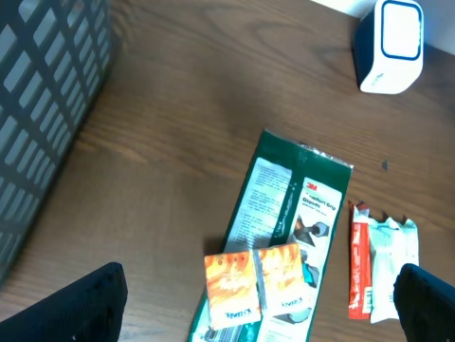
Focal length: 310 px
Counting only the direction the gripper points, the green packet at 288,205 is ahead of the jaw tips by 274 millimeters.
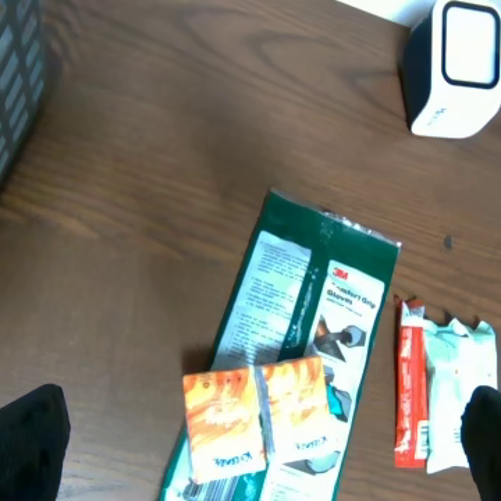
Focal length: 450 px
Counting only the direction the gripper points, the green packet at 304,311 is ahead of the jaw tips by 267 millimeters.
